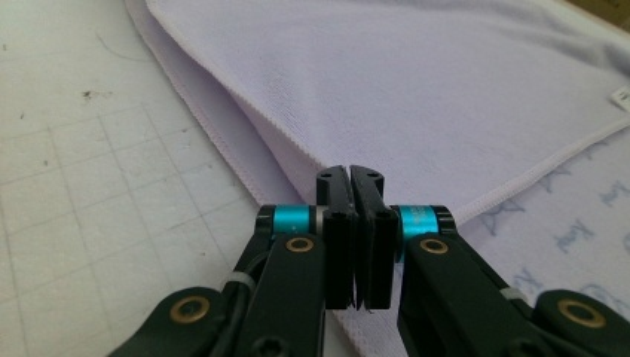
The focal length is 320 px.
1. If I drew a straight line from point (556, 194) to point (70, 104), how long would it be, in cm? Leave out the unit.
25.2
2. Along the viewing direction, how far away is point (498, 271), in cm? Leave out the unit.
13.8
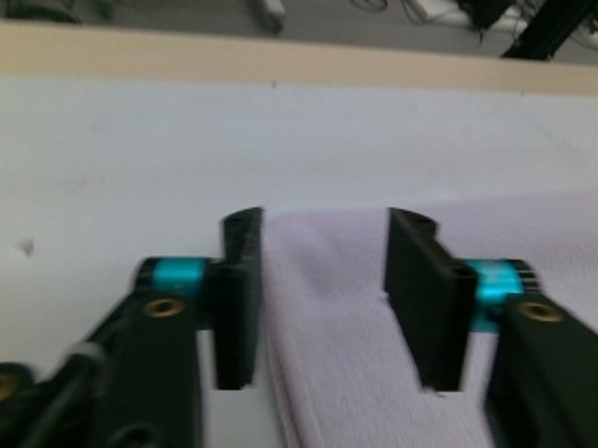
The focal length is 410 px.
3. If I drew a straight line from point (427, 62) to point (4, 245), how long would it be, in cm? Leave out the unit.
29.9
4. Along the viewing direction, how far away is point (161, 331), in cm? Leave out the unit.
6.2
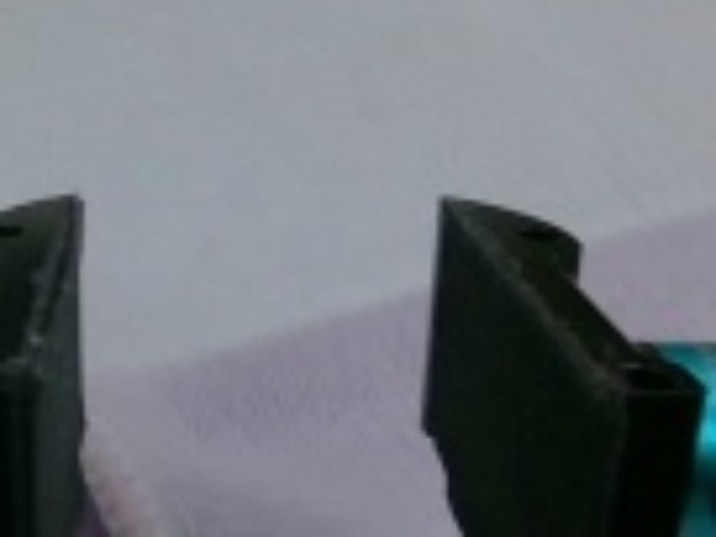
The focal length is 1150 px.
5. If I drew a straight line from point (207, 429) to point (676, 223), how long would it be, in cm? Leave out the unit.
10.3
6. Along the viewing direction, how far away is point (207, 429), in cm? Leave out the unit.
15.9
